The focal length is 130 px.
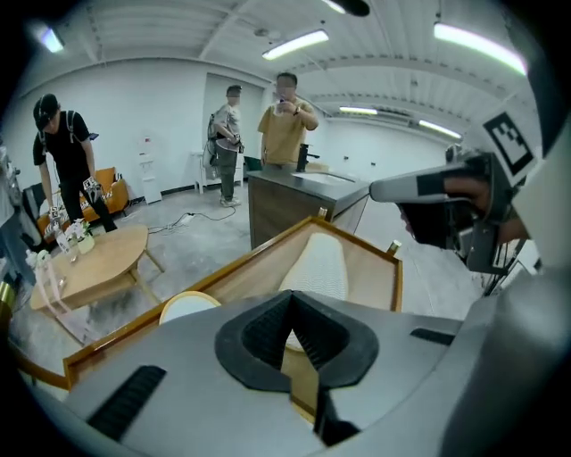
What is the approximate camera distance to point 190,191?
2303mm

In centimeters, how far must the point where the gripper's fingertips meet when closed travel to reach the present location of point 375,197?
12.0

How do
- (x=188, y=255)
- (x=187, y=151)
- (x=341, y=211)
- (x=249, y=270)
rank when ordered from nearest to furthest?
(x=249, y=270) → (x=341, y=211) → (x=188, y=255) → (x=187, y=151)

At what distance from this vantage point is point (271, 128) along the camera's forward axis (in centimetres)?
110.9

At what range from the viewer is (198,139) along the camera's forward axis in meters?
2.094

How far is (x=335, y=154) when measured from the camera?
4799 millimetres

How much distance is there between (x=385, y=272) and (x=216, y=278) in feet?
1.157

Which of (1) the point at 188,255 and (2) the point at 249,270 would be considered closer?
(2) the point at 249,270

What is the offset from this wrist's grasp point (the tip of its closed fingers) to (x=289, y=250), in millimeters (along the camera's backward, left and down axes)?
(-189, 7, 0)

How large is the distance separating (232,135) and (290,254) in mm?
1821

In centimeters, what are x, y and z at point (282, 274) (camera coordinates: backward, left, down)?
(-24.3, 1.3, 8.9)

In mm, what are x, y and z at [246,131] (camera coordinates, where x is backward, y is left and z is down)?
(-2806, 1028, -2306)

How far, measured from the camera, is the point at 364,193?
755 mm

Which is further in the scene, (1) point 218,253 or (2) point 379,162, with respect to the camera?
(2) point 379,162

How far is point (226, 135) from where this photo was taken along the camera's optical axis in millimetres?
1403

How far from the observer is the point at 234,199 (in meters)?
2.009

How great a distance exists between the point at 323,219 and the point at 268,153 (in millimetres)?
1118

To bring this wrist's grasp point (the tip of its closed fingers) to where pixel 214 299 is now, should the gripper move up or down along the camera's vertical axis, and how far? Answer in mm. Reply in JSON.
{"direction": "down", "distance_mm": 50}

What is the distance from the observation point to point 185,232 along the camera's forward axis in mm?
1276

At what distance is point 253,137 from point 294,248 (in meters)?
3.684

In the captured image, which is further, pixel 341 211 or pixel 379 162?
pixel 379 162

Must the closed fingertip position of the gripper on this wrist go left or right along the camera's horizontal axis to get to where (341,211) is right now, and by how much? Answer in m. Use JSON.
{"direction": "right", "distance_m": 0.198}

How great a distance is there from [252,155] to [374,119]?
403.6cm

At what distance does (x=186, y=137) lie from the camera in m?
1.900

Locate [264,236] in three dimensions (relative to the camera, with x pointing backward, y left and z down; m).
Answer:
(-0.730, 0.135, 0.057)

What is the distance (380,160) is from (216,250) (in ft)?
17.303

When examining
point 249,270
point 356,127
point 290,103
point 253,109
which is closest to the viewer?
point 249,270
